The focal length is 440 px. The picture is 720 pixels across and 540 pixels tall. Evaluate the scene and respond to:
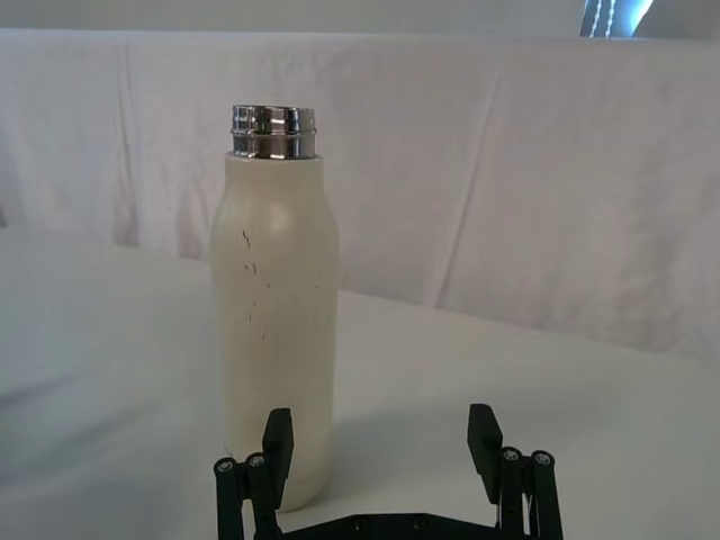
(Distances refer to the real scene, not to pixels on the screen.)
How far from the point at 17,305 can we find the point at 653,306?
713mm

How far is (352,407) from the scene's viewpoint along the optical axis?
1.169 ft

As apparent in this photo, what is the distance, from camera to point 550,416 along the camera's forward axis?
357 millimetres

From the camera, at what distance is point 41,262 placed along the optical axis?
60.5cm

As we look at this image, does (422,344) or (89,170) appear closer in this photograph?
(422,344)

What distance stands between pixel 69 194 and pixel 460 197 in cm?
67.0

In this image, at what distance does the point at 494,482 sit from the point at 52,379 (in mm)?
373

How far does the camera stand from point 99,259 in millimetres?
626

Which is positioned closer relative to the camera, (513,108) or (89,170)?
(513,108)

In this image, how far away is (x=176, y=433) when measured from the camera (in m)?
0.316

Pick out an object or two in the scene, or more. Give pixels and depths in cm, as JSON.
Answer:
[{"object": "thermos", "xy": [275, 326], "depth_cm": 20.3}]

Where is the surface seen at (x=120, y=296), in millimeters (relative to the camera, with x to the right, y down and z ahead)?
(-288, 23, 521)

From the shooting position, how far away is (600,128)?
1.516 ft

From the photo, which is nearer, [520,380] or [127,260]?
[520,380]

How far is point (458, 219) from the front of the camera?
543 mm

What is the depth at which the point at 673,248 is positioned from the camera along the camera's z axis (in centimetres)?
47.6

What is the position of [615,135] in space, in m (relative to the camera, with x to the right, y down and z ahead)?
(0.263, -0.148, 0.460)

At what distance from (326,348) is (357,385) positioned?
0.533 feet
